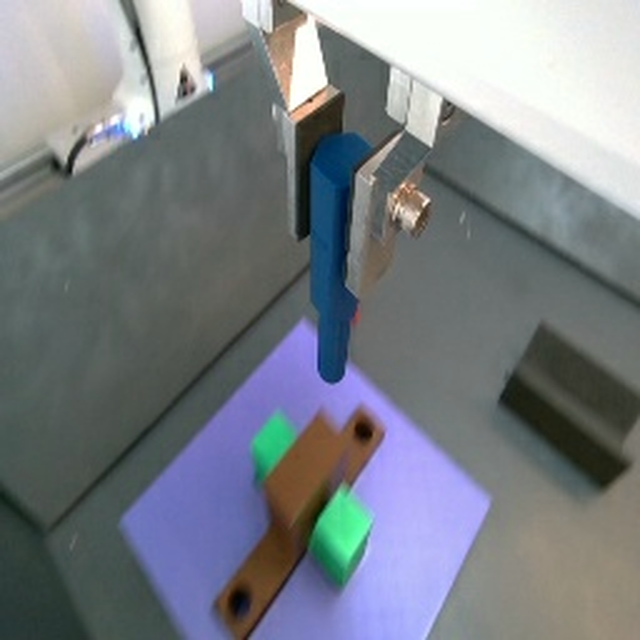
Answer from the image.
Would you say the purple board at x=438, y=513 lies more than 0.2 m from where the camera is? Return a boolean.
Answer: True
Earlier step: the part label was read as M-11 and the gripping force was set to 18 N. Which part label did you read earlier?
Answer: Label M-11
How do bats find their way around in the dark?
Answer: Many bats use echolocation, making high-pitched calls and listening for the echoes.
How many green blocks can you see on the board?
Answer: Two green blocks
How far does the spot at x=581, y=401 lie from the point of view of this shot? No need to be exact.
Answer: 0.44 m
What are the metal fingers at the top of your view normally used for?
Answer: They are used for gripping and holding objects.
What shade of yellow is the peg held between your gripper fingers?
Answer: Blue
